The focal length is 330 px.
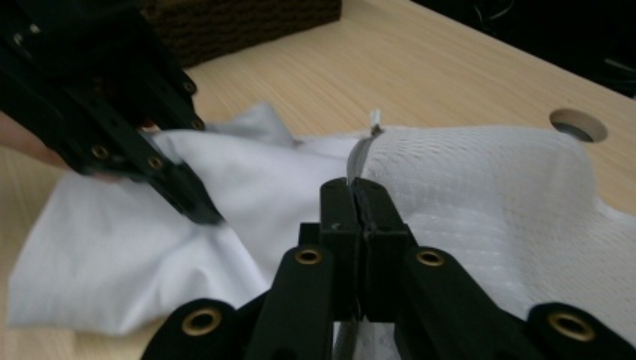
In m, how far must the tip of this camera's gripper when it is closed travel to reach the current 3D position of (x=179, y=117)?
0.108

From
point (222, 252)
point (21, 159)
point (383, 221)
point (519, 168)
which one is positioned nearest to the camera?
point (383, 221)

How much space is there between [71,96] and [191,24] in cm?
24.4

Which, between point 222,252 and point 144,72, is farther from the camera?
point 222,252

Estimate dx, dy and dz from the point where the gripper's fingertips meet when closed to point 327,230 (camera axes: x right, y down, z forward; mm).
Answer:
(-6, 5, -36)

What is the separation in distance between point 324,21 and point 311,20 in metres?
0.024

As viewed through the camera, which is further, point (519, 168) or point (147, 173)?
point (519, 168)

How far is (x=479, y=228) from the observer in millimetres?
206

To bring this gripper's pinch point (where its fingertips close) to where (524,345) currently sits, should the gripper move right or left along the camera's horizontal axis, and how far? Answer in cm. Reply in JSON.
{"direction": "right", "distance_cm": 2.1}

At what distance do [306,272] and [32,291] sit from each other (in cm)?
18.9

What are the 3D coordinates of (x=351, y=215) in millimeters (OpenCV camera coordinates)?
(9, 9, 83)

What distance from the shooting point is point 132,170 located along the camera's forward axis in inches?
6.09

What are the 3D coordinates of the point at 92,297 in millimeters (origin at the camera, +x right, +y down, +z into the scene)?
(-122, 64, 175)

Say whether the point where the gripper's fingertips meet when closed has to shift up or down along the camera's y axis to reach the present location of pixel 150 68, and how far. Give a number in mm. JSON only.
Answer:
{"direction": "up", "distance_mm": 63}

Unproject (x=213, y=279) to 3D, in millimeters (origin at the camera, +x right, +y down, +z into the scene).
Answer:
(-57, 55, 179)

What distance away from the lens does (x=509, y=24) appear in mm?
1306

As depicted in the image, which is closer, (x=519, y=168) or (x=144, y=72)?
(x=144, y=72)

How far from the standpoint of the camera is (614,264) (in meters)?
0.204

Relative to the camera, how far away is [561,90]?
346 millimetres

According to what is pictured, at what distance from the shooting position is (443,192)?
0.204m

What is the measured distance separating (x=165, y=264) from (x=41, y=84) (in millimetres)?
105

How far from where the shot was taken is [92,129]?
142 mm

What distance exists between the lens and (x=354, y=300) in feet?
0.262

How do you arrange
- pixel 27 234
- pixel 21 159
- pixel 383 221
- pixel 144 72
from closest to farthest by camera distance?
1. pixel 383 221
2. pixel 144 72
3. pixel 27 234
4. pixel 21 159

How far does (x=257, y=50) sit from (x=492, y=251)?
0.334 meters

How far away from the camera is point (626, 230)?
21.6 cm

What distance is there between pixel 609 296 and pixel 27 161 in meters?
0.442
